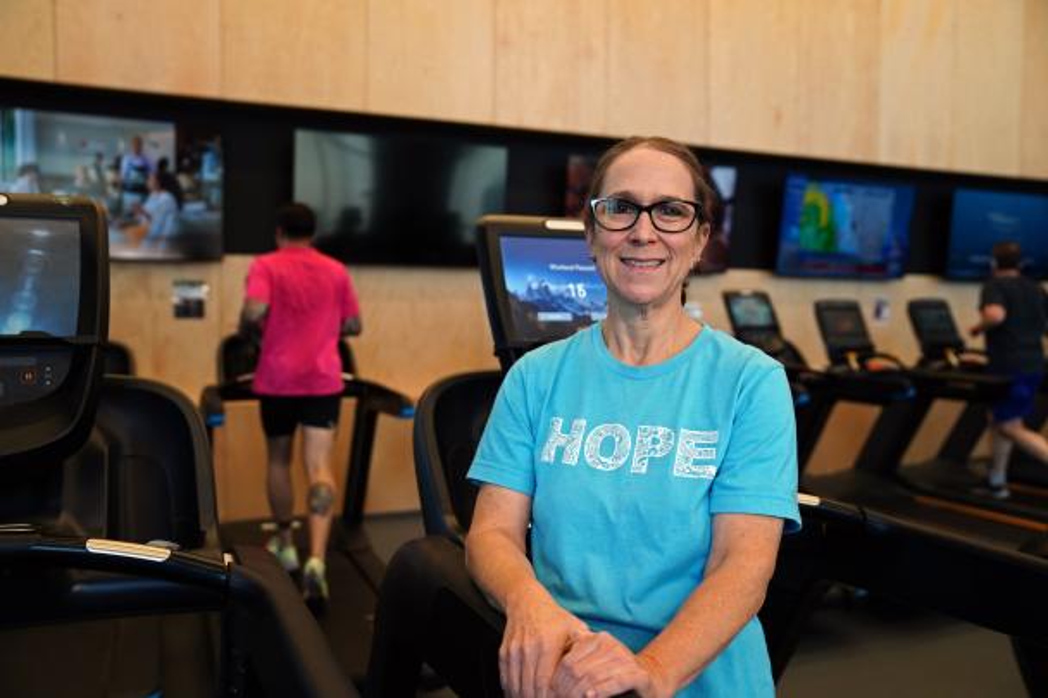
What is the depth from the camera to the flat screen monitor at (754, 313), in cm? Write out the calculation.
Edge pixels: (723, 293), (779, 331)
Real size parallel to the image plane ≈ 38.6 cm
Apparent size = sqrt((779 - 723)^2 + (331 - 293)^2) = 68 px
Focal length ≈ 920 px
Distance from the camera = focal length * real size / apparent size = 920 * 38.6 / 68 = 522.2 cm
